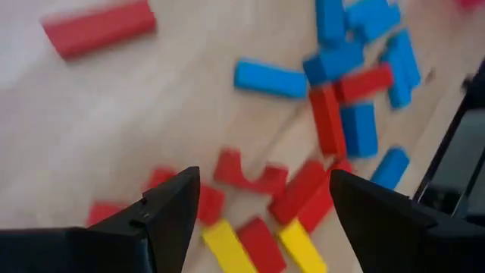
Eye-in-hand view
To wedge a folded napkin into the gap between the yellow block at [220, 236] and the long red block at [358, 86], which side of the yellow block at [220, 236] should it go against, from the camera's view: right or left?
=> Right
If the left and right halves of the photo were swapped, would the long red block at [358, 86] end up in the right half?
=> No
